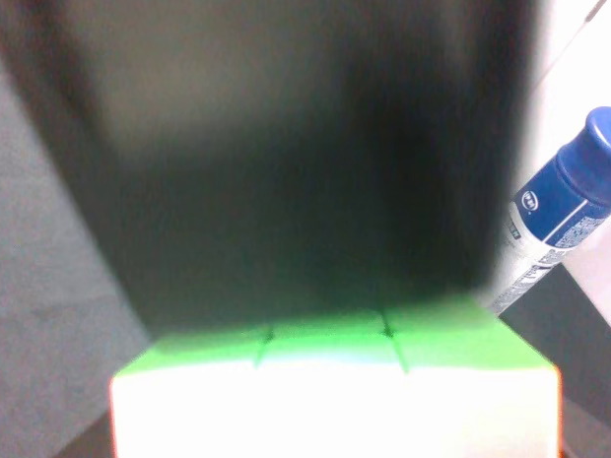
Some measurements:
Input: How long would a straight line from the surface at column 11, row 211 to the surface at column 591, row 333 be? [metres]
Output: 0.414 m
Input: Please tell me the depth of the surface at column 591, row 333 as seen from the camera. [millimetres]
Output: 457 mm
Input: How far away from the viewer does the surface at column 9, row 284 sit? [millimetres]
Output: 341 mm
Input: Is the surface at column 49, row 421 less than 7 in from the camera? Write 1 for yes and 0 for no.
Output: 0
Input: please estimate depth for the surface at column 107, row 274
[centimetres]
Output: 36.0 cm
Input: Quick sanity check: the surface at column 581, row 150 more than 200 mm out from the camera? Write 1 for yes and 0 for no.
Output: 1
